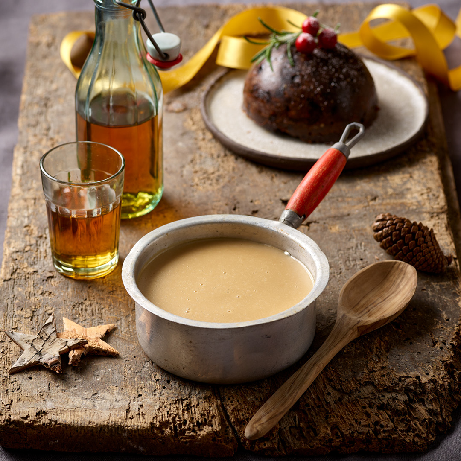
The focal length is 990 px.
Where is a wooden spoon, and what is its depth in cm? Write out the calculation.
Pixel: (350, 324)
Edges: (247, 437), (405, 263)
Size in the image = sqrt((405 - 247)**2 + (437 - 263)**2) = 235 px
Real size ~ 16.5 cm
Distance = focal length * real size / size in the image = 990 * 16.5 / 235 = 69.5 cm
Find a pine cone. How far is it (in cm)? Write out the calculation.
Pixel: (409, 242)
Edges: (374, 220), (447, 265)
Size in the image = sqrt((447 - 374)**2 + (265 - 220)**2) = 86 px
Real size ~ 6.4 cm
Distance = focal length * real size / size in the image = 990 * 6.4 / 86 = 73.7 cm
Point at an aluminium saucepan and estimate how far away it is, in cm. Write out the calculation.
Pixel: (245, 336)
Edges: (169, 372), (363, 128)
Size in the image = sqrt((363 - 169)**2 + (372 - 128)**2) = 312 px
Real size ~ 20.4 cm
Distance = focal length * real size / size in the image = 990 * 20.4 / 312 = 64.7 cm
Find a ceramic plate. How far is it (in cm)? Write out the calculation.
Pixel: (303, 155)
Edges: (207, 126), (426, 116)
Size in the image = sqrt((426 - 207)**2 + (126 - 116)**2) = 219 px
Real size ~ 20.1 cm
Distance = focal length * real size / size in the image = 990 * 20.1 / 219 = 90.9 cm
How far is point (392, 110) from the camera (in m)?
0.932
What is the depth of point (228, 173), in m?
0.862
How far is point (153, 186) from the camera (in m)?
0.805
